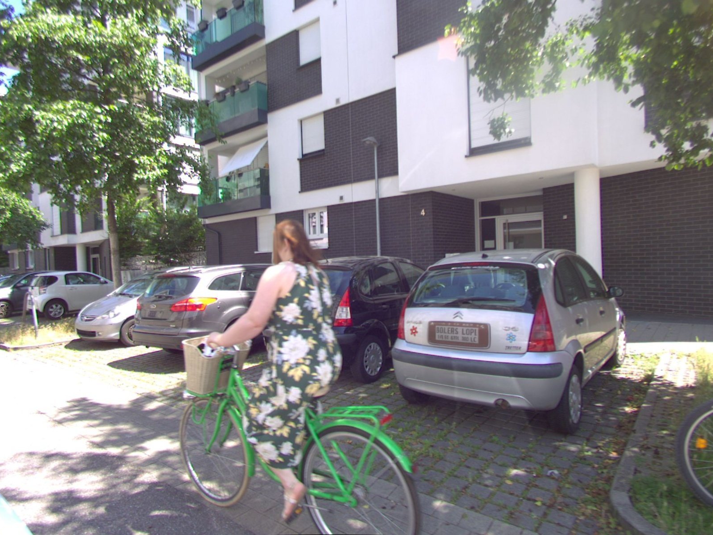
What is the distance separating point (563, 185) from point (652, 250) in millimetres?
2494

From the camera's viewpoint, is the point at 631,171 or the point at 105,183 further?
the point at 105,183

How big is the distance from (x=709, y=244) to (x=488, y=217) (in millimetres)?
5369

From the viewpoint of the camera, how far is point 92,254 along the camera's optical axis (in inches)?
1183

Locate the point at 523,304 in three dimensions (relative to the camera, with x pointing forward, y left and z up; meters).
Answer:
(3.66, -1.34, -0.29)

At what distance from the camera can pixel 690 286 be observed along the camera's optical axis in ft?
30.4

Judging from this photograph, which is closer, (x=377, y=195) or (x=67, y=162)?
(x=67, y=162)

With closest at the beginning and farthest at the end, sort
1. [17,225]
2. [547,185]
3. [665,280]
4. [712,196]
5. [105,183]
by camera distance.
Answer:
[712,196], [665,280], [105,183], [547,185], [17,225]

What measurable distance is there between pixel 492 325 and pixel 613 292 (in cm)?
240

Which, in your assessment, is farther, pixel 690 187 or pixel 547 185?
pixel 547 185

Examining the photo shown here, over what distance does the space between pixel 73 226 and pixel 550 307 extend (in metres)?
28.7

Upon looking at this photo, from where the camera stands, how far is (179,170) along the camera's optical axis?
34.2 ft

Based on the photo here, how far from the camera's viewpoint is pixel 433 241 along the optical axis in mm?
11527

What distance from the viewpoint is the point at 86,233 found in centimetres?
2457

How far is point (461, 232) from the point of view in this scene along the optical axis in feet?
42.4

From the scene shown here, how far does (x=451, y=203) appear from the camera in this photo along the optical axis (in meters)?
12.4

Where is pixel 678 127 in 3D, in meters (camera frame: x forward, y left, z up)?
(5.29, -3.67, 1.55)

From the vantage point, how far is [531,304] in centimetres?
367

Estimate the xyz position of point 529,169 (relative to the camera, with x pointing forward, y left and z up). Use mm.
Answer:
(9501, -3595, 1988)

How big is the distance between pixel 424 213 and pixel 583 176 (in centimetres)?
365

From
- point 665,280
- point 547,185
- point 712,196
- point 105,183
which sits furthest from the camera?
point 547,185

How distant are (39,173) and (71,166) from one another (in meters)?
0.96

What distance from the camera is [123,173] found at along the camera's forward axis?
10773 mm
